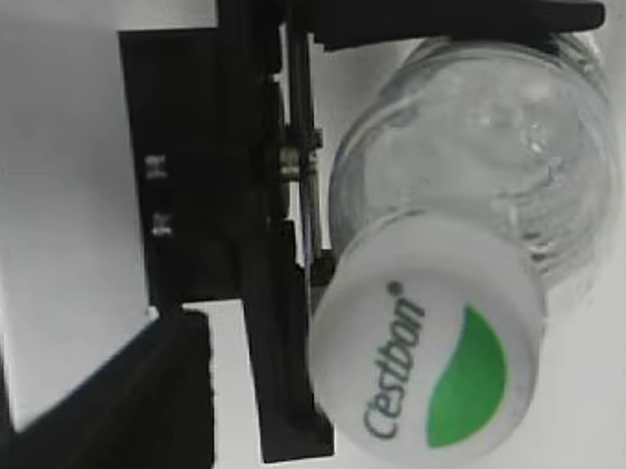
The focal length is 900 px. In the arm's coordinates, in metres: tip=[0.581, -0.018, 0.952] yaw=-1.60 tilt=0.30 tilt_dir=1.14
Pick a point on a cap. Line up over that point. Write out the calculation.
Cap: at (425, 360)
Spot straight below the gripper: (433, 360)
Offset right in the image: about -0.002 m
Offset up in the image: about 0.000 m
Image right, in the arm's axes = (cos(yaw), sin(yaw)) = (cos(-1.60), sin(-1.60)) = (-0.029, -1.000)
Image up, in the arm's axes = (-sin(yaw), cos(yaw)) = (1.000, -0.029)
Move = offset right * image right + offset up * image up = -0.002 * (-0.029, -1.000) + 0.000 * (1.000, -0.029) = (0.000, 0.002) m
Target = tip + move = (0.581, -0.018) + (0.000, 0.002) = (0.581, -0.016) m
Distance to move = sqrt(0.000^2 + 0.002^2) = 0.002 m
Lined up to begin with (within 0.02 m)? 0.002 < 0.02, so yes
